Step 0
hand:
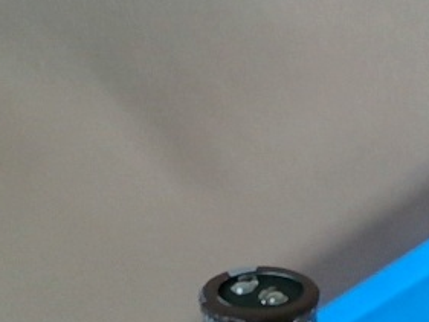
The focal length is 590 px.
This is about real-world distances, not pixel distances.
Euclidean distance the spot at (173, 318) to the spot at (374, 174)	14.3 cm
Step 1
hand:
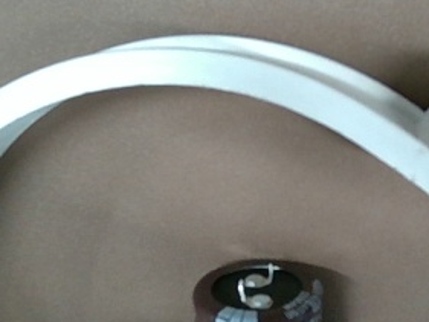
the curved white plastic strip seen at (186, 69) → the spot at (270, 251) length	5.7 cm
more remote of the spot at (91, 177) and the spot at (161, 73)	the spot at (91, 177)
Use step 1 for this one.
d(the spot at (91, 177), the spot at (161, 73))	4.8 cm
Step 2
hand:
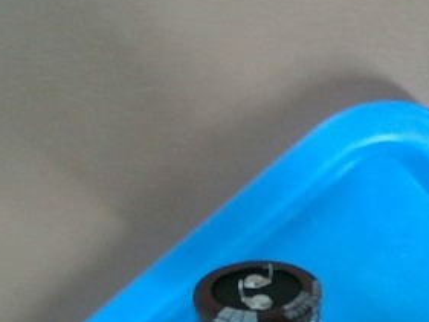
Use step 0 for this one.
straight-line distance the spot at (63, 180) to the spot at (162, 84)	8.0 cm
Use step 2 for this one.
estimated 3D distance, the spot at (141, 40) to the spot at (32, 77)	4.5 cm
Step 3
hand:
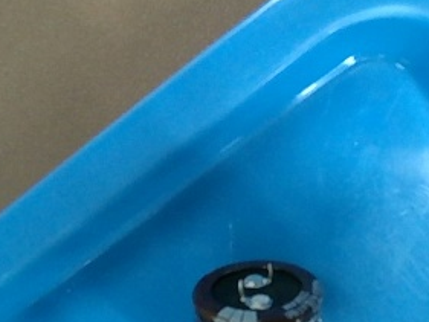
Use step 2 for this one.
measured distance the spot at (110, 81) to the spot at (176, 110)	2.7 cm
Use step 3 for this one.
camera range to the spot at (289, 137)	15.9 cm
